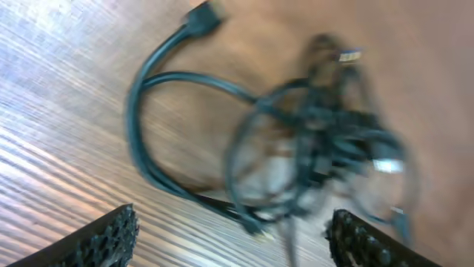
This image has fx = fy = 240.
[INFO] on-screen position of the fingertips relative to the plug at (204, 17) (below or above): Below.
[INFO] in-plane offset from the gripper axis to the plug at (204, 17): Left by 2 cm / up by 7 cm.
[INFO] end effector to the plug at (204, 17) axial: 10 cm.
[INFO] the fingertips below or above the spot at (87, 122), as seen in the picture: Below.
